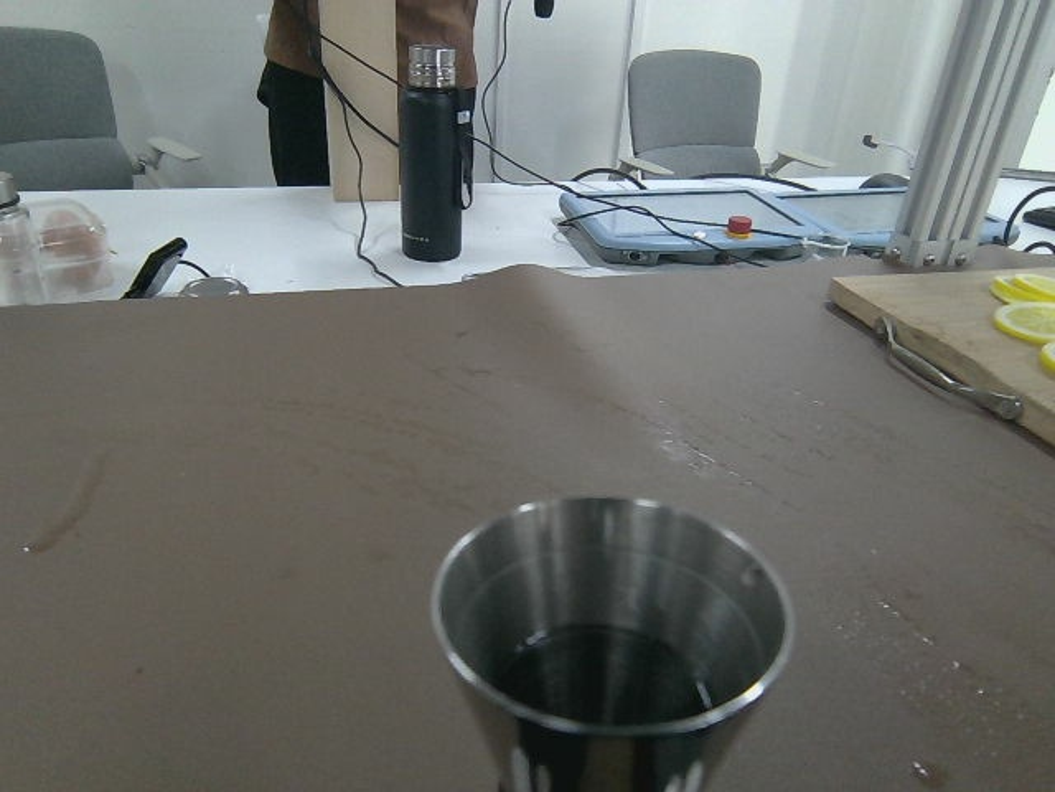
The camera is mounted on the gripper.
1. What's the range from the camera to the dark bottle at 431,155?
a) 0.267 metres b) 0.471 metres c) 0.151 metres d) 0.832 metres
d
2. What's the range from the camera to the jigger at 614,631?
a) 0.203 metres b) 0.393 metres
a
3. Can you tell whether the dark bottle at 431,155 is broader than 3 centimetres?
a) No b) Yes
b
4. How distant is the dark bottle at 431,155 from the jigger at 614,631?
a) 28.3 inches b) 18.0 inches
a
